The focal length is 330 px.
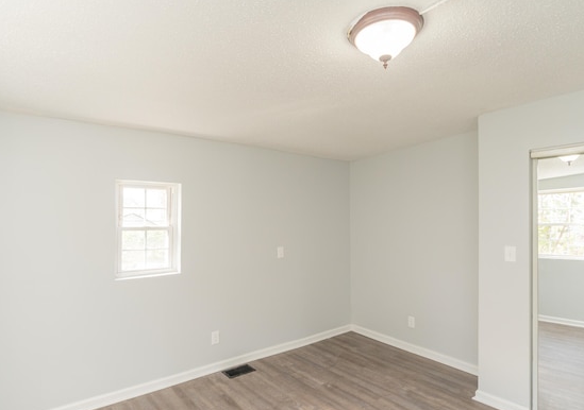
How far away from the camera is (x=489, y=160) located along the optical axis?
113 inches

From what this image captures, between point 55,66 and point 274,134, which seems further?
point 274,134

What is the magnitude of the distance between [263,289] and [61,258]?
2.09 m

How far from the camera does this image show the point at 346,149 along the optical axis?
13.4 ft

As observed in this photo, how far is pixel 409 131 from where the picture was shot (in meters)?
3.38

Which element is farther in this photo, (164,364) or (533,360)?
(164,364)

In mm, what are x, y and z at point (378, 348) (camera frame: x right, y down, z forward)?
(1062, 1789, 4053)

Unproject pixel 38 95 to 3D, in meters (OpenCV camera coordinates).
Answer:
(-1.78, -0.77, 2.23)

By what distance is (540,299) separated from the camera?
106 inches

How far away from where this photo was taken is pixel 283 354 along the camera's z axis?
153 inches

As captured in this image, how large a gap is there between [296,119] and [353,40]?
4.36ft

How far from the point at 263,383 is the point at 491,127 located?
3144 mm

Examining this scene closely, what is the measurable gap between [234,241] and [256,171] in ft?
2.89

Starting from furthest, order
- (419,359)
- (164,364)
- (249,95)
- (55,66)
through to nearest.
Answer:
(419,359), (164,364), (249,95), (55,66)

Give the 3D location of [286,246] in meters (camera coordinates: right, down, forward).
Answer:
(-0.07, 0.53, 4.13)

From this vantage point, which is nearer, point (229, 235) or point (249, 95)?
point (249, 95)

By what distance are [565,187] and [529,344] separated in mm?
1292

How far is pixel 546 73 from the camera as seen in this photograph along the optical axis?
2.13 metres

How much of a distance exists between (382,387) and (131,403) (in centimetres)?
230

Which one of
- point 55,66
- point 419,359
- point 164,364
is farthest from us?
point 419,359

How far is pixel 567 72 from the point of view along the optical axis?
6.97 feet

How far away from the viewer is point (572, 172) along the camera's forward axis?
8.82 ft

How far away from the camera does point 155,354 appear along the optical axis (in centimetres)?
307
